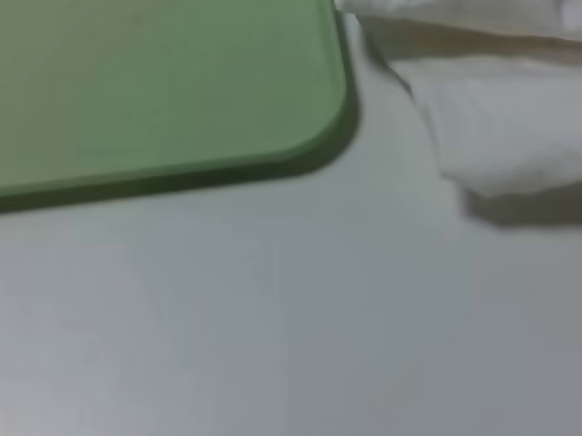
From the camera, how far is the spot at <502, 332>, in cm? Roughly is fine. About 36 centimetres.
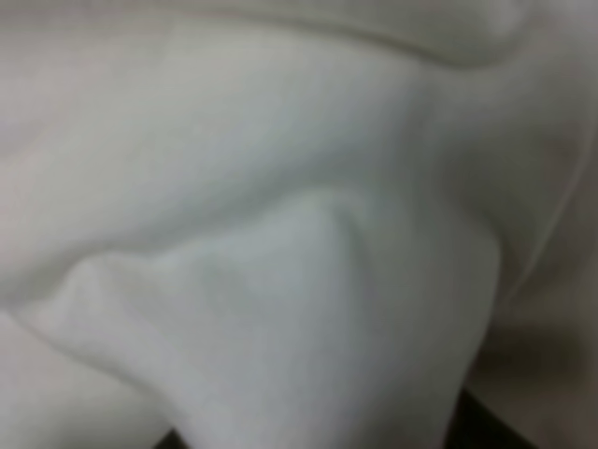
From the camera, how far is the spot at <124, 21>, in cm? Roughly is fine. About 13 centimetres.
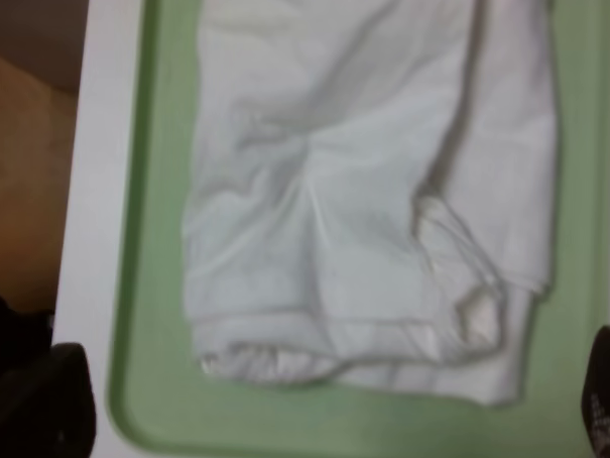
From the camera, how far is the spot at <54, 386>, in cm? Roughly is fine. About 11 centimetres.
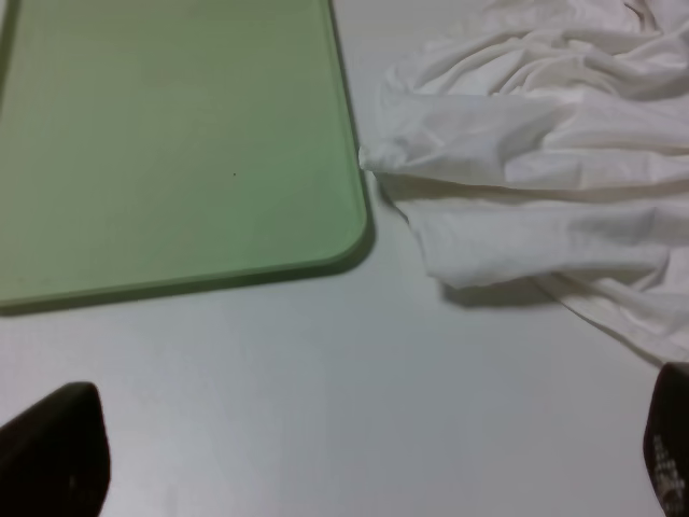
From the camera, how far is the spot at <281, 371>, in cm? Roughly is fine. About 36 centimetres.
